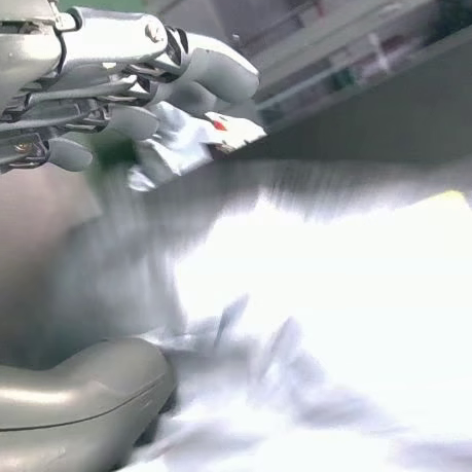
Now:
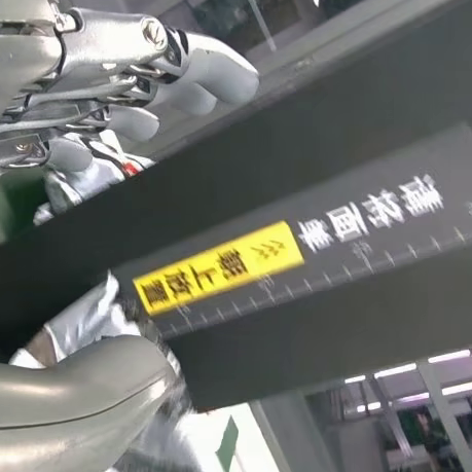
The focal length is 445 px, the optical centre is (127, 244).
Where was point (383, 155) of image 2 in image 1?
out of view
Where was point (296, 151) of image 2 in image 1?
out of view
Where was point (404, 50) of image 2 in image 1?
out of view
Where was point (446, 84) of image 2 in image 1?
out of view
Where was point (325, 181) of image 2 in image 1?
out of view
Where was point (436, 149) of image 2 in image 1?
out of view
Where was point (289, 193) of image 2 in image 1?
[463, 157]
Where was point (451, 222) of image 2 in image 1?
out of view
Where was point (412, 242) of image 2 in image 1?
out of view
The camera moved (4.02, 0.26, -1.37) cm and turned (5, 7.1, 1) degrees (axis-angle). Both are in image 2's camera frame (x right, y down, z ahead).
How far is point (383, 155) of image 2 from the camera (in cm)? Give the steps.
Same point in image 1: out of view, so can't triangulate
Estimated depth ≈ 21.0 cm
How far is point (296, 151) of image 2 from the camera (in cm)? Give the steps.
Same point in image 1: out of view, so can't triangulate
Estimated depth ≈ 22.5 cm
